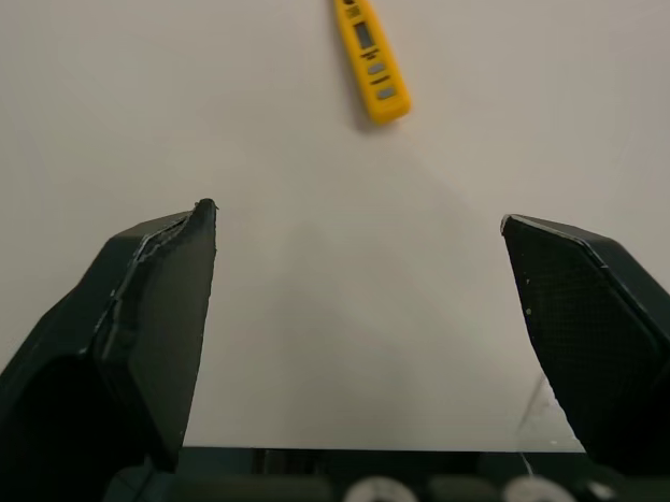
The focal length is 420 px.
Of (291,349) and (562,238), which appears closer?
(562,238)

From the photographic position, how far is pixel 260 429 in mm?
135

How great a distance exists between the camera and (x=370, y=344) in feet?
0.472

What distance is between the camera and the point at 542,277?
0.271 ft

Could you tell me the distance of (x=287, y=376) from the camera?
141 millimetres

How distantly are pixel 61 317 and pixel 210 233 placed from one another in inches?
1.63

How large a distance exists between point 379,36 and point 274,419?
0.162 m

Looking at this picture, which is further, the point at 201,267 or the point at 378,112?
the point at 378,112

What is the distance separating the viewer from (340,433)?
13.8 centimetres

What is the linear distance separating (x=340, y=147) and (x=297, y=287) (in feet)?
0.199

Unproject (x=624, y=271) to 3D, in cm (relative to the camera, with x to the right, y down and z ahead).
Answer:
(4.4, 0.3, 6.4)

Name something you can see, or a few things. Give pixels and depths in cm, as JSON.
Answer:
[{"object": "tester pen", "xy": [370, 58], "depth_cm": 18.2}]

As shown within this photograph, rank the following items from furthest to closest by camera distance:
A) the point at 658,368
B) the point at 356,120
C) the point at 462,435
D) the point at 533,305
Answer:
the point at 356,120
the point at 462,435
the point at 533,305
the point at 658,368

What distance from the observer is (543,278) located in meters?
0.082

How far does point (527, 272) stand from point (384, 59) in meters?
0.127

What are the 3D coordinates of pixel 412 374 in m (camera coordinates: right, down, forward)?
(0.025, 0.040, 0.139)

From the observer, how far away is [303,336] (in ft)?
0.474

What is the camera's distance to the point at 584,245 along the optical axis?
69mm
